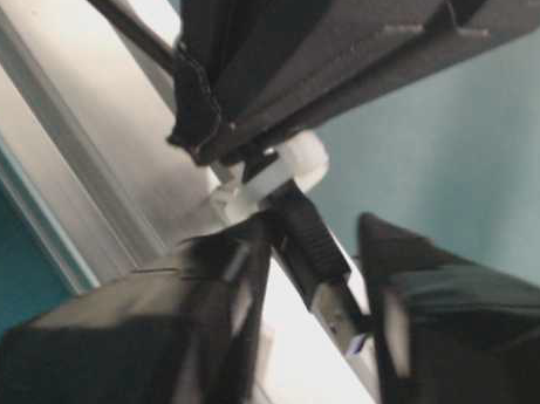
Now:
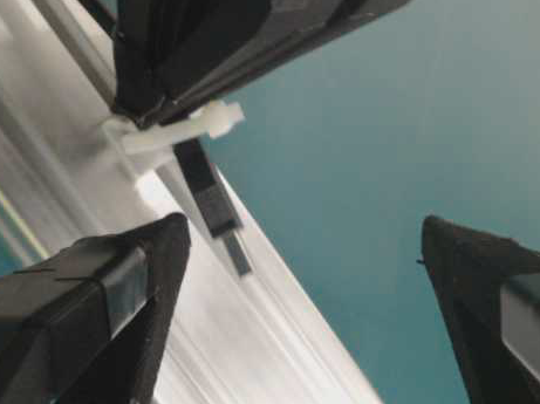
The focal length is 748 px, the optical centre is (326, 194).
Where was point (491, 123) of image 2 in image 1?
out of view
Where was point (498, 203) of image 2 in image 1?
out of view
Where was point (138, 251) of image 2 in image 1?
on the gripper
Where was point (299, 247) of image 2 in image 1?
out of view
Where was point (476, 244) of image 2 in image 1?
on the gripper
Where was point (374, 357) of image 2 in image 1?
out of view
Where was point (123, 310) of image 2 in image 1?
on the gripper
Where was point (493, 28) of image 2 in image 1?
out of view
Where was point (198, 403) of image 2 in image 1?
out of view
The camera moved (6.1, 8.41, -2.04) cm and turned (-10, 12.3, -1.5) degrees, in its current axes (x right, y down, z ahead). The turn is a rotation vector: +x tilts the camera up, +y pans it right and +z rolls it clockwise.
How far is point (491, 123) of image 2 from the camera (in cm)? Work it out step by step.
Match in image 1: out of view, so can't triangulate
Depth by eye ≈ 34.4 cm
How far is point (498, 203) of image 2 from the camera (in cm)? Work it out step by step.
Match in image 1: out of view, so can't triangulate
Depth by eye ≈ 33.6 cm
